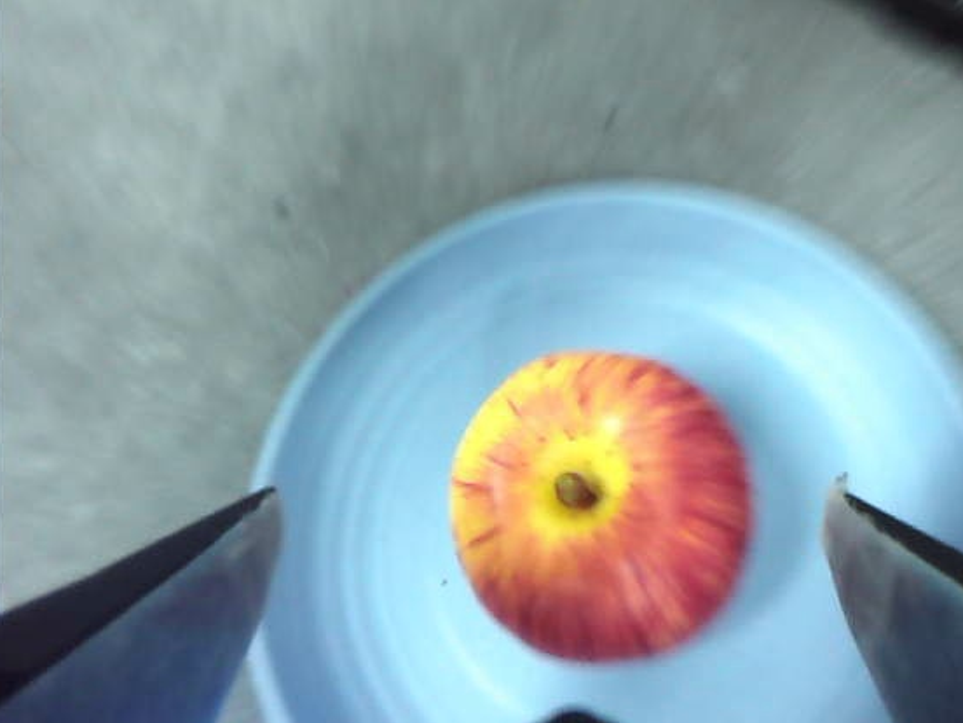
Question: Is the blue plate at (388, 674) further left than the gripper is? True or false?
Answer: true

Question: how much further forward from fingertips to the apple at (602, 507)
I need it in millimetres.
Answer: 32 mm

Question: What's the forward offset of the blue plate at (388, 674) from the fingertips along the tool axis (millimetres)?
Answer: 58 mm

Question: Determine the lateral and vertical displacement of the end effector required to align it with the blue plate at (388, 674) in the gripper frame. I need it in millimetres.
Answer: left by 48 mm / down by 89 mm

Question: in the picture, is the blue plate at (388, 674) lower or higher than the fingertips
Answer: lower

